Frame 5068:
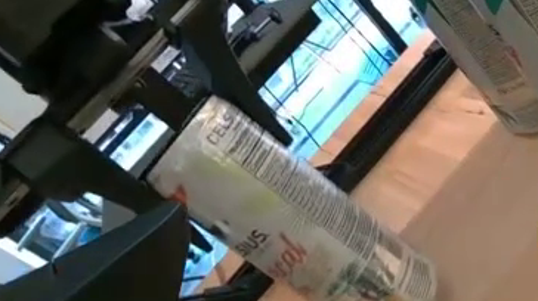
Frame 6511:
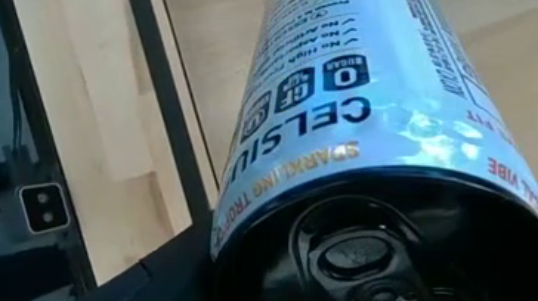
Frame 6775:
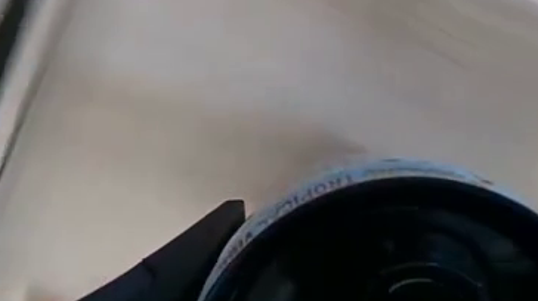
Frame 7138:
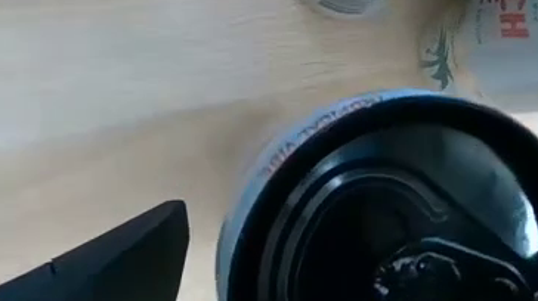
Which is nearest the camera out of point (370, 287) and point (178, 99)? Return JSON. {"answer": "point (370, 287)"}
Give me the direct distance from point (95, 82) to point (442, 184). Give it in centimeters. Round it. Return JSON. {"answer_cm": 17}
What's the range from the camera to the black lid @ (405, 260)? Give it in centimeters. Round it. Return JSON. {"answer_cm": 8}
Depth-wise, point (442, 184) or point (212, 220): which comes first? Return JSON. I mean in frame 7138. {"answer": "point (442, 184)"}
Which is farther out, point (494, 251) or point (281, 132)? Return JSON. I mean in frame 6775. {"answer": "point (281, 132)"}
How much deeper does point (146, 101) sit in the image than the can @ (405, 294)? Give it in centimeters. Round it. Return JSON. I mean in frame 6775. {"answer_cm": 15}
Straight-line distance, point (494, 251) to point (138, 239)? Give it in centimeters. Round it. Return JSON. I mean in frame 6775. {"answer_cm": 18}
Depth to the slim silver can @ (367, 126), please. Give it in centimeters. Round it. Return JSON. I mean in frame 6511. {"answer_cm": 7}
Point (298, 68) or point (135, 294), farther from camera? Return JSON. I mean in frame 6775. {"answer": "point (298, 68)"}
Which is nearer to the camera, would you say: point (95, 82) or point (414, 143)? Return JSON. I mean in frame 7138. {"answer": "point (414, 143)"}
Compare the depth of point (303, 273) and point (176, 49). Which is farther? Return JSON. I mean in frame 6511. {"answer": "point (176, 49)"}
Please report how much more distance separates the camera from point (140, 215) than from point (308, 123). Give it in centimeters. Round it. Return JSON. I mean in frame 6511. {"answer_cm": 38}
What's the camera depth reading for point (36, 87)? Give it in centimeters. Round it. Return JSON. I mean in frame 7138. {"answer_cm": 21}
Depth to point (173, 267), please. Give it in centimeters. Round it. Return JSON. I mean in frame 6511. {"answer_cm": 7}
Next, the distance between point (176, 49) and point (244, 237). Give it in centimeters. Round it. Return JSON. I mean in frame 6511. {"answer_cm": 22}
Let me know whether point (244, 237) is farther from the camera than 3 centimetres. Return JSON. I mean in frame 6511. {"answer": true}
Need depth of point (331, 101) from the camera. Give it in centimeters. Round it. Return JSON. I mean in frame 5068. {"answer_cm": 311}
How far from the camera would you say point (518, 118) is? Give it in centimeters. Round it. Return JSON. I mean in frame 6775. {"answer_cm": 20}
